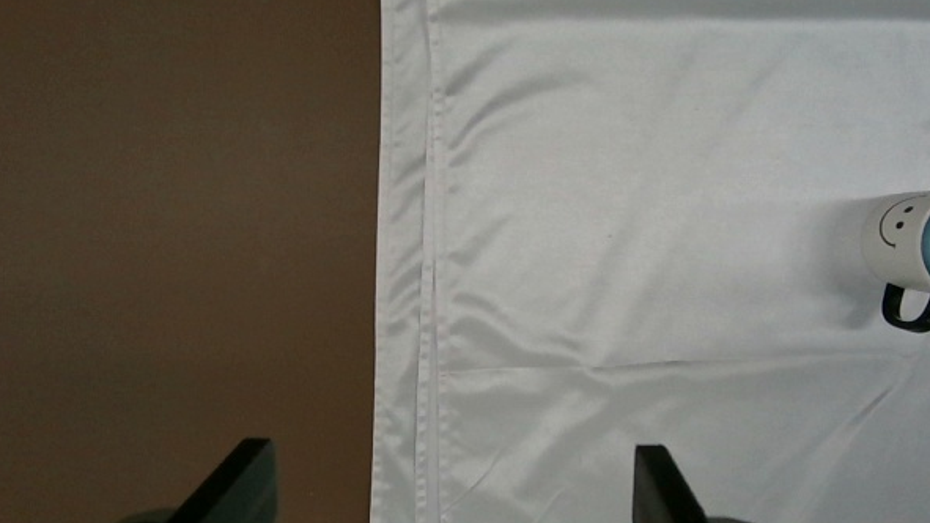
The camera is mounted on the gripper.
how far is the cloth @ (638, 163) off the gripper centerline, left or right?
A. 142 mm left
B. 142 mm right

B

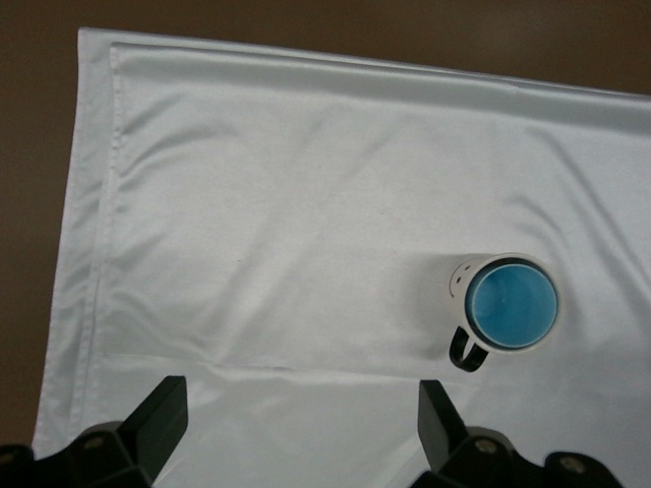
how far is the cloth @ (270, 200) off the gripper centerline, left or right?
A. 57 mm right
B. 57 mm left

B

